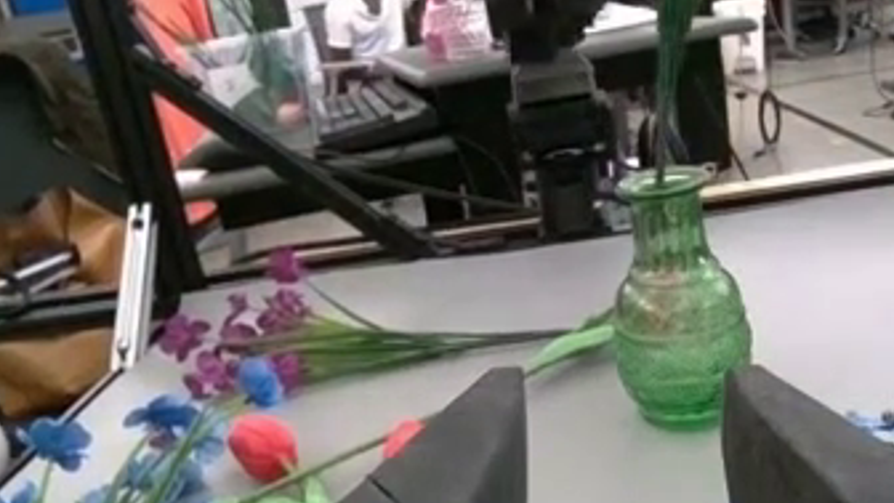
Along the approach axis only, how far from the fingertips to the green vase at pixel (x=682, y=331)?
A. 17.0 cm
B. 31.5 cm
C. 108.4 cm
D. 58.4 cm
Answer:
B
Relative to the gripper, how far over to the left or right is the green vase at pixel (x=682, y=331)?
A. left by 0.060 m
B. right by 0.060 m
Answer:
B
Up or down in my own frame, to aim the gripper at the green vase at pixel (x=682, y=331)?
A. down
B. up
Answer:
A
